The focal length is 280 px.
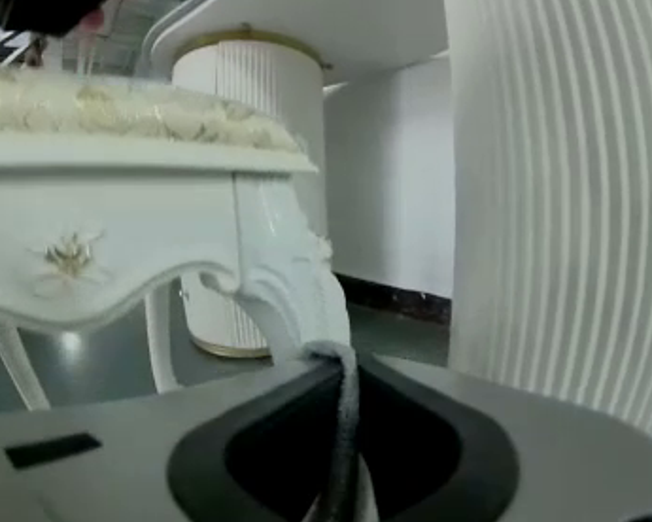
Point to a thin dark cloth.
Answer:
(324,500)

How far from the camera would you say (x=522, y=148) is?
0.159 m

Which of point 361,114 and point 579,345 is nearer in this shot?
point 579,345

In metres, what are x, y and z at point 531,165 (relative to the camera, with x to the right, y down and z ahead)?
(0.138, -0.060, 0.155)

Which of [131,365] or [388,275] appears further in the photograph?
[388,275]

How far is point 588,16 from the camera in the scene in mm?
90

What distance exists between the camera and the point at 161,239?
0.112 m

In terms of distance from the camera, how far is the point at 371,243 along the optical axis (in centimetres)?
88.6

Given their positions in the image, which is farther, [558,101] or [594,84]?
[558,101]

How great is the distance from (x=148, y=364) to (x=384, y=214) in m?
0.742

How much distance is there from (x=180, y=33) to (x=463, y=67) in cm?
60.5

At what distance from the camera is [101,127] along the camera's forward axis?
8.6cm

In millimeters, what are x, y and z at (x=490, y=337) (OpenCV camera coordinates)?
(131, 66, 210)

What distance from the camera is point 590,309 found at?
0.138 meters

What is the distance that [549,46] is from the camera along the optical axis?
11.8 cm

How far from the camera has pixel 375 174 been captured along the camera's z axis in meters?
0.825

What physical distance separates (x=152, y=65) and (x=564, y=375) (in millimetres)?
975

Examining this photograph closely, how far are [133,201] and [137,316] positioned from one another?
990mm
